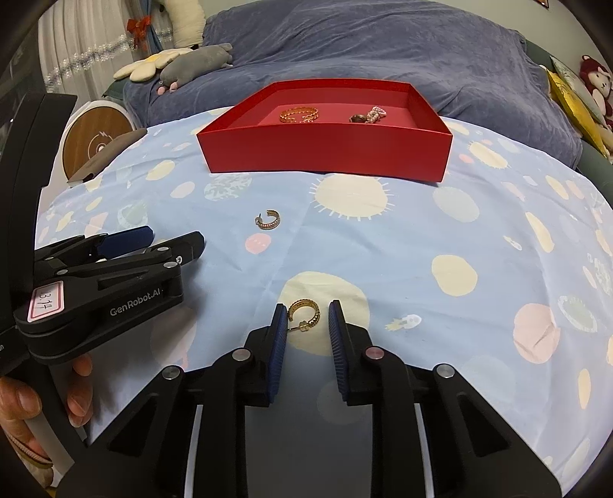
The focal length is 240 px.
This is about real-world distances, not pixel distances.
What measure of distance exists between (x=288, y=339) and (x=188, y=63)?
4.412 feet

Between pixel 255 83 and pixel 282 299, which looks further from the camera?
pixel 255 83

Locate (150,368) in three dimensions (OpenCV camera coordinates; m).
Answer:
(-0.095, 0.073, 0.107)

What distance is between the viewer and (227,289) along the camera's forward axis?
141mm

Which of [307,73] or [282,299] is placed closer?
[282,299]

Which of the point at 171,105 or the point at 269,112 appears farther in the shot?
the point at 171,105

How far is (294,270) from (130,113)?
1.360m

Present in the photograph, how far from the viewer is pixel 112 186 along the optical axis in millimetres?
272

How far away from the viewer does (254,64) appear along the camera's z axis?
887 mm

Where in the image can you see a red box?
(325, 153)

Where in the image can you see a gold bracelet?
(299, 114)

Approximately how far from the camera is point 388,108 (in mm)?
329

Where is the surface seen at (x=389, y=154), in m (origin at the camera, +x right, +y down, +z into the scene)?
(0.070, -0.080, 0.181)

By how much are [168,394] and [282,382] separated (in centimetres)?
6.3

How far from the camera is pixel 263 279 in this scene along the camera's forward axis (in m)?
0.145

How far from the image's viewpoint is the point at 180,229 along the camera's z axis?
183 millimetres

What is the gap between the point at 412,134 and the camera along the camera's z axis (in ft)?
0.525

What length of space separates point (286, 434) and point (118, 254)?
0.173 meters

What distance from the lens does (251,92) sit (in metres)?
0.745
